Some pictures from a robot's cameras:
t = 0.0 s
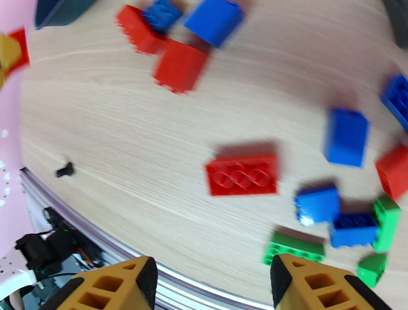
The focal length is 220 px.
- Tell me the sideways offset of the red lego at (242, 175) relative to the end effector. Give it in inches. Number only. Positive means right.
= 1.0
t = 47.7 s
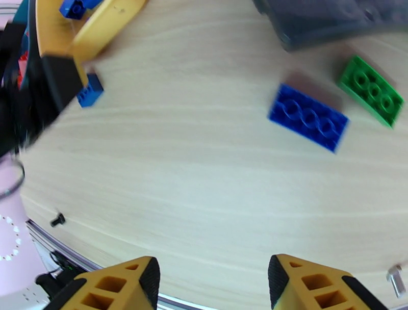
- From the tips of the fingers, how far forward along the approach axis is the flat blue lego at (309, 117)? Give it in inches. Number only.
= 3.8
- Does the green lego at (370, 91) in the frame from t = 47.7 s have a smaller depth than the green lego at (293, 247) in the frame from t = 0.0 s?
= yes
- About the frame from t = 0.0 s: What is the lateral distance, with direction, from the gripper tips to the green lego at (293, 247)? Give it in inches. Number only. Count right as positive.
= 3.1
